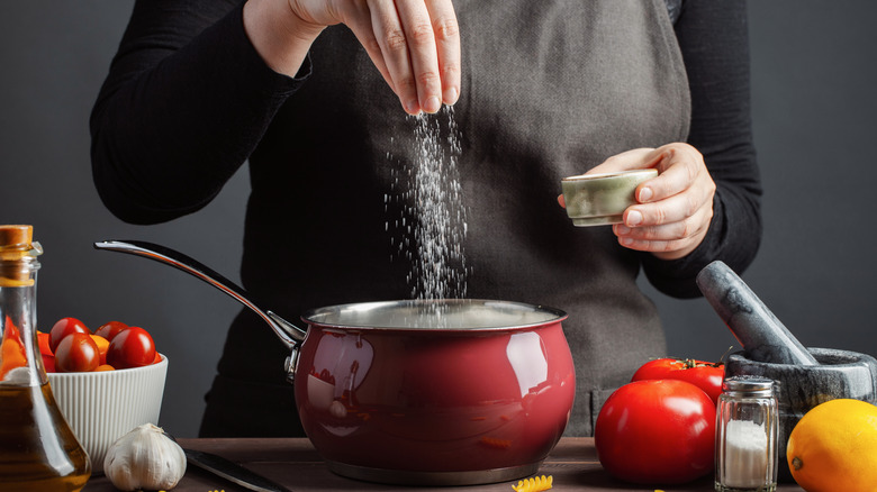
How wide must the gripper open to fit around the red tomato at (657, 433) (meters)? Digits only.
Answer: 0.081
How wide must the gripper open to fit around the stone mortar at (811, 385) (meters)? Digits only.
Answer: 0.100
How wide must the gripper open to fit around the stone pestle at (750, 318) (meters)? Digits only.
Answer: 0.029
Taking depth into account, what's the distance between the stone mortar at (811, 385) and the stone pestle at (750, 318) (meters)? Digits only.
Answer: 0.080
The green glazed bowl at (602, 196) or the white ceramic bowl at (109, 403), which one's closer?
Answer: white ceramic bowl
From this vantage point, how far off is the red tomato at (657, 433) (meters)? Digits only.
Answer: 0.927
